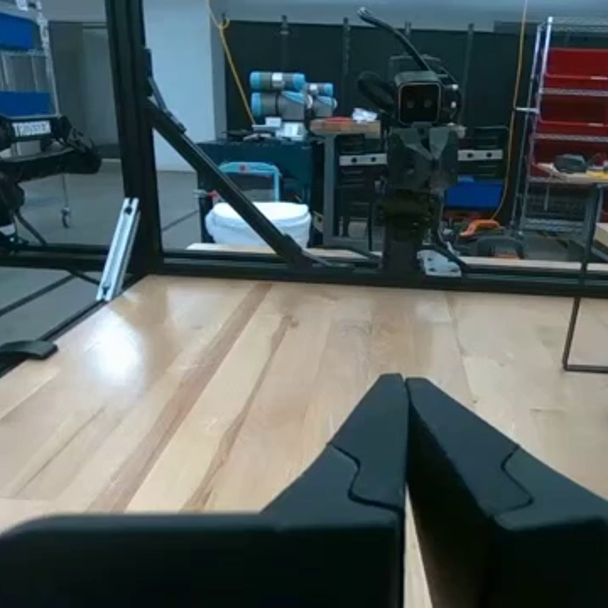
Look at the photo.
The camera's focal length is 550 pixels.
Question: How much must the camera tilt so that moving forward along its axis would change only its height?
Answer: approx. 69°

